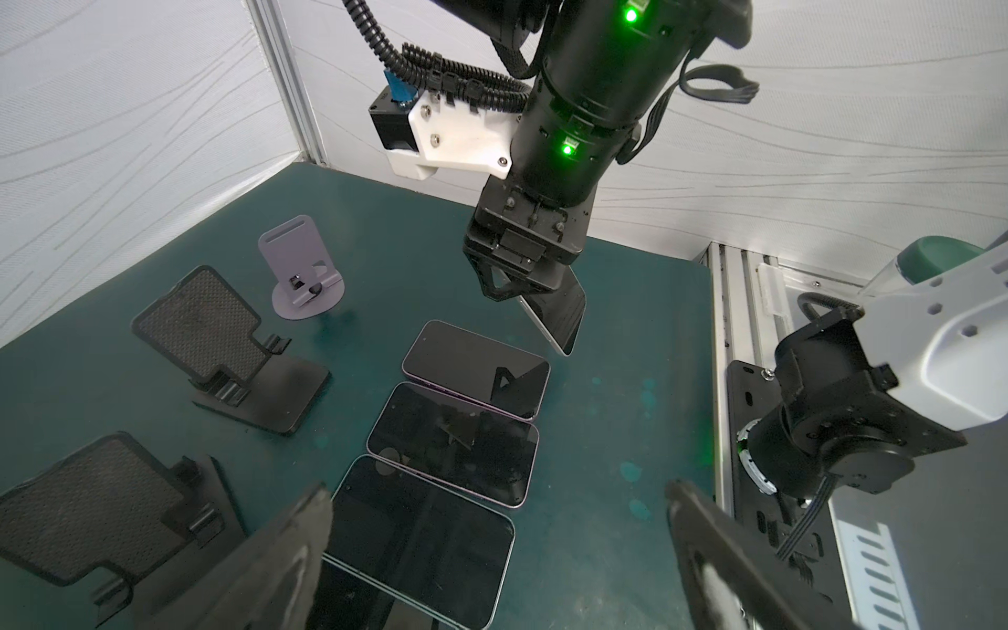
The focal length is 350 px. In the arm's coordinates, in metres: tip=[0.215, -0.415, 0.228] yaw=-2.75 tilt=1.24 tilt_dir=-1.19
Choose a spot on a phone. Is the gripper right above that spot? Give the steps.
Phone: pixel (556, 319)
Going straight down, the gripper lands at: (487, 607)
Gap right in the image ≈ 0.057 m
Gap up in the image ≈ 0.171 m
Image right, in the arm's axes = (cos(yaw), sin(yaw)) = (cos(-2.75), sin(-2.75)) = (-0.924, -0.382)
Image up, in the arm's axes = (-sin(yaw), cos(yaw)) = (0.382, -0.924)
Move = gap right * image right + gap up * image up = 0.057 * (-0.924, -0.382) + 0.171 * (0.382, -0.924) = (0.013, -0.180) m
Target = tip + move = (0.215, -0.415) + (0.013, -0.180) = (0.228, -0.595) m
Length of the move = sqrt(0.013^2 + (-0.180)^2) = 0.180 m
Lined up (within 0.02 m)? 0.180 >= 0.02, so no
